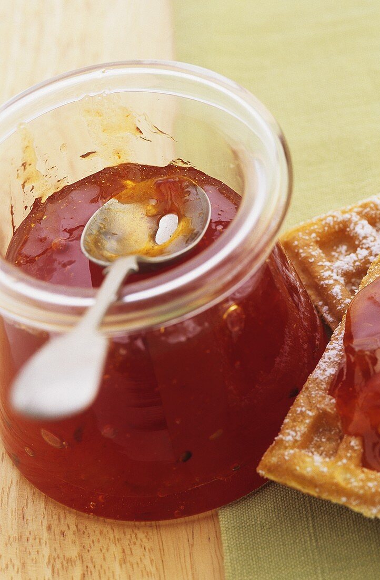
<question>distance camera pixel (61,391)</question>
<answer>around 27.0 cm</answer>
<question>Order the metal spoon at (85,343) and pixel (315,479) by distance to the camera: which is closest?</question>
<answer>the metal spoon at (85,343)</answer>
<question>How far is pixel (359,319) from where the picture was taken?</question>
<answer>around 34.3 cm</answer>
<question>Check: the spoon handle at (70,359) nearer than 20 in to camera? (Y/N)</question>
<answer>Y</answer>
